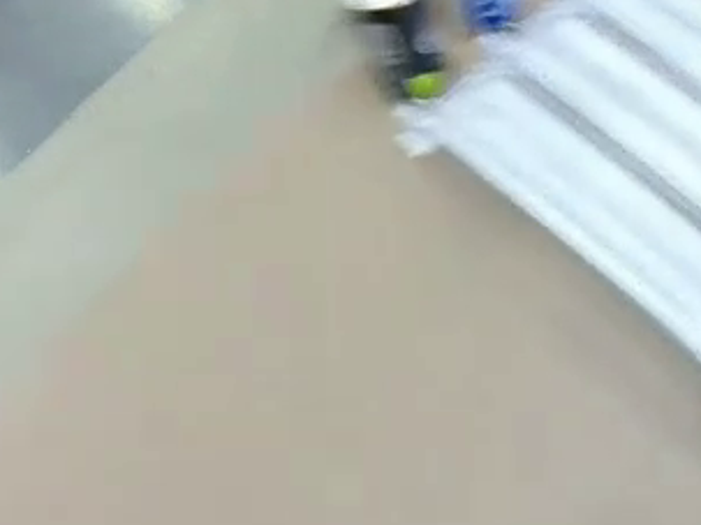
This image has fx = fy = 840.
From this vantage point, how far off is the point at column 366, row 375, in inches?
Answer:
approximately 21.0 in
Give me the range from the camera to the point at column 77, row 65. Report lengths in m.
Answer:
approximately 1.984 m
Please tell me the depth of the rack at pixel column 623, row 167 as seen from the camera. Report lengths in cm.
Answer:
approximately 53.8 cm
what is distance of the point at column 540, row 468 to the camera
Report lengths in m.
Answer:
approximately 0.486 m
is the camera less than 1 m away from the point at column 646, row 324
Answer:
yep
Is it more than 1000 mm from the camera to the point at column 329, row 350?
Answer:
nope
